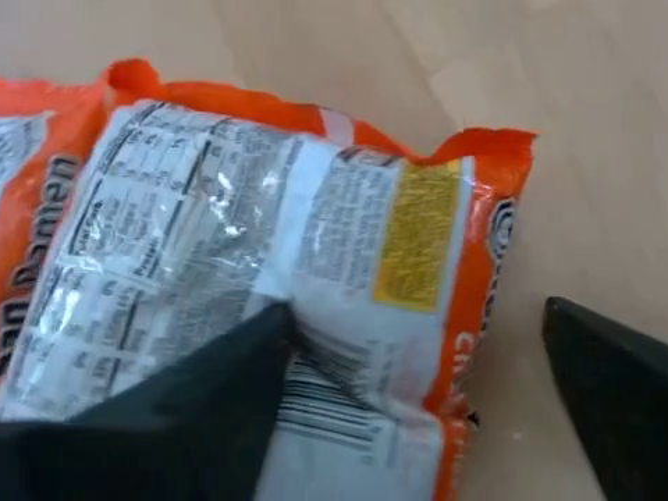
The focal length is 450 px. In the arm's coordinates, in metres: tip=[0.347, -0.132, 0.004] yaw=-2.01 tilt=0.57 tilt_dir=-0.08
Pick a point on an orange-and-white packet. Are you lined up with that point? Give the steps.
Orange-and-white packet: at (277, 265)
Spot straight below the gripper: (416, 324)
Error right in the image ≈ -0.026 m
Error up in the image ≈ 0.012 m
Image right, in the arm's axes = (cos(yaw), sin(yaw)) = (cos(-2.01), sin(-2.01)) = (-0.425, -0.905)
Image up, in the arm's axes = (-sin(yaw), cos(yaw)) = (0.905, -0.425)
Move = error right × image right + error up × image up = -0.026 × (-0.425, -0.905) + 0.012 × (0.905, -0.425) = (0.022, 0.018) m
Target = tip + move = (0.347, -0.132) + (0.022, 0.018) = (0.369, -0.114) m
Length of the move = √(0.022² + 0.018²) = 0.028 m
Lined up (within 0.02 m)? 0.028 ≥ 0.02, so no
